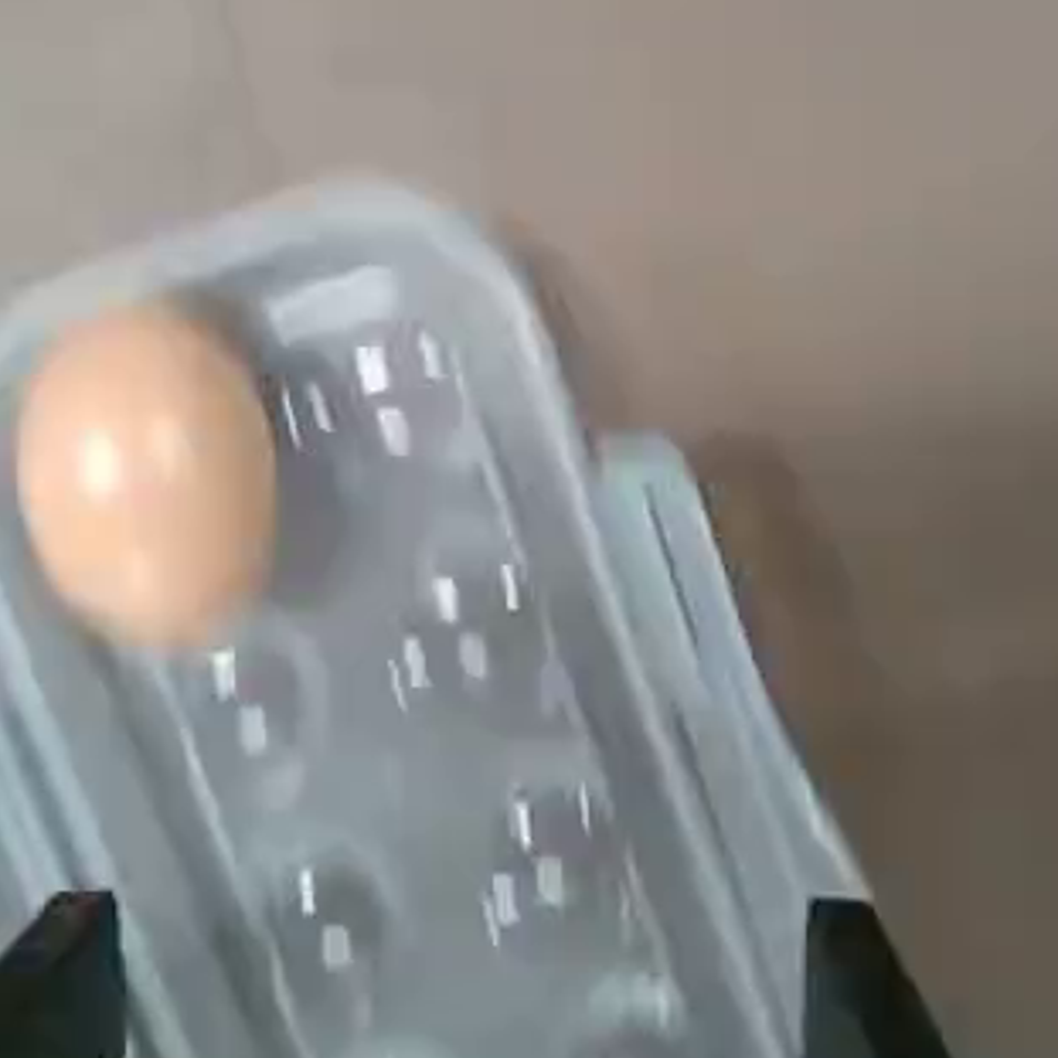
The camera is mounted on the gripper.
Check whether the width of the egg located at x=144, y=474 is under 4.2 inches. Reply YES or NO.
YES
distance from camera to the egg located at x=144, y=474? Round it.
21 centimetres
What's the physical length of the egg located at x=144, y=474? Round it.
6 centimetres
